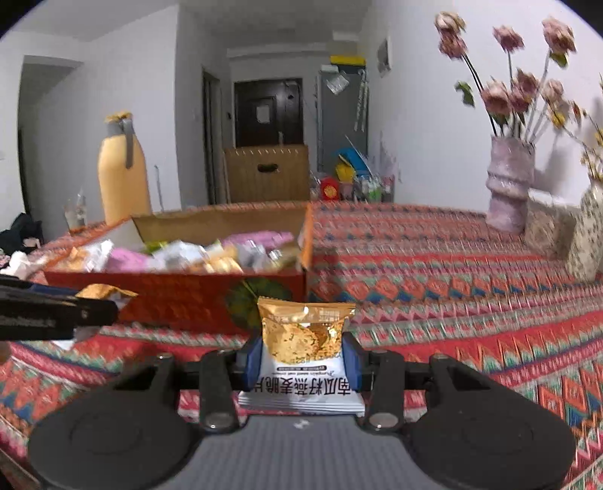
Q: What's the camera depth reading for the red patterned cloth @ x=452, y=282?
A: The depth of the red patterned cloth @ x=452, y=282 is 0.33 m.
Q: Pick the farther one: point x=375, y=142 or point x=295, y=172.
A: Depth comparison of point x=375, y=142 and point x=295, y=172: the farther is point x=375, y=142.
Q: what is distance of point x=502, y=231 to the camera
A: The distance from the camera to point x=502, y=231 is 0.55 m.
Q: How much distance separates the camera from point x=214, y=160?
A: Seen from the camera, point x=214, y=160 lies at a depth of 3.63 m.
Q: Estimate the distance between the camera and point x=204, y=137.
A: The distance between the camera and point x=204, y=137 comes out to 3.25 m.
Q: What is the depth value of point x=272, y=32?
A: From where the picture was taken, point x=272, y=32 is about 2.94 m away.
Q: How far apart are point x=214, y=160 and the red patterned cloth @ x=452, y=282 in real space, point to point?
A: Straight-line distance, point x=214, y=160 to the red patterned cloth @ x=452, y=282: 3.95 m.
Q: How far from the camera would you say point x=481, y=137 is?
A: Along the camera's viewing axis, point x=481, y=137 is 0.79 m out.
